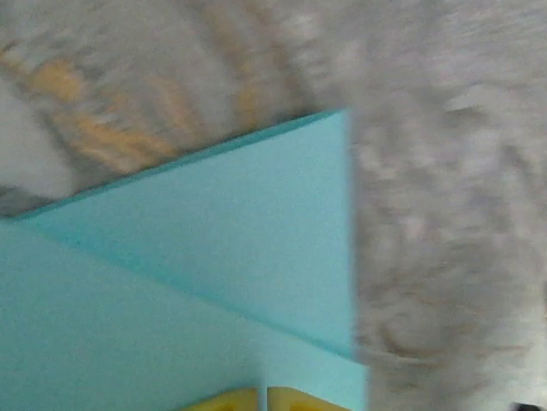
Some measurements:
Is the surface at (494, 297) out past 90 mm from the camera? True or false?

true

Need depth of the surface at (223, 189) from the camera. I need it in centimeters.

7.9 cm

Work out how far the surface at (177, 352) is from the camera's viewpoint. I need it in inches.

3.0 in

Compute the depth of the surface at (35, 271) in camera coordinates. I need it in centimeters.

5.9 cm

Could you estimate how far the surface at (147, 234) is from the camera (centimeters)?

7.0 cm

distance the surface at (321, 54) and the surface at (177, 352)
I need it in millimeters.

60 mm

